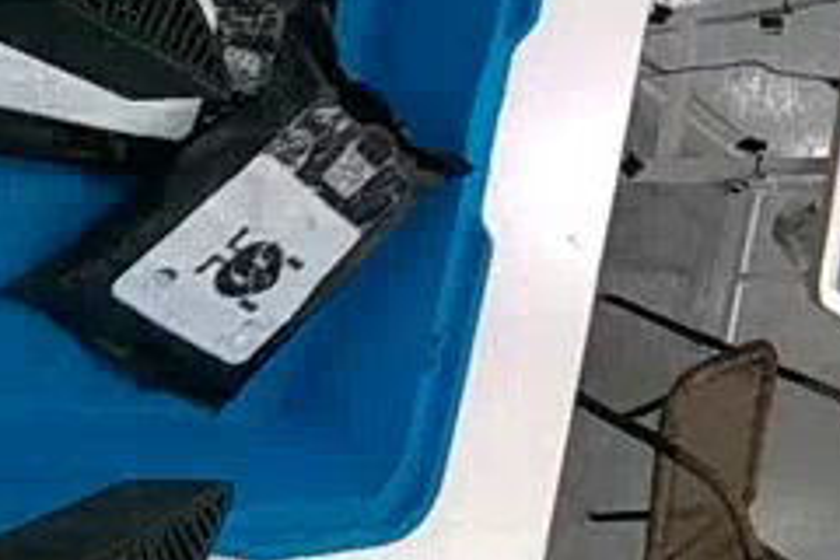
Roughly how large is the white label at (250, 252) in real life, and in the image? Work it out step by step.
Physical span ≈ 6.4 cm
Edge pixels: (173, 330), (309, 194)
Apparent span = √((309 − 173)² + (330 − 194)²) = 192 px
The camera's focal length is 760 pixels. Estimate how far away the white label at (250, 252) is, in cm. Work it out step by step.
Depth = focal length × physical span ÷ apparent span = 760 × 6.4 ÷ 192 = 25.3 cm
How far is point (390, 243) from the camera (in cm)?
30.8
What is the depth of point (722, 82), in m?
2.153
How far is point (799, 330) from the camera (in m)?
2.819
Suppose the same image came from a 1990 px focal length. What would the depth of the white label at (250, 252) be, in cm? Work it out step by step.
Depth = focal length × physical span ÷ apparent span = 1990 × 6.4 ÷ 192 = 66.3 cm
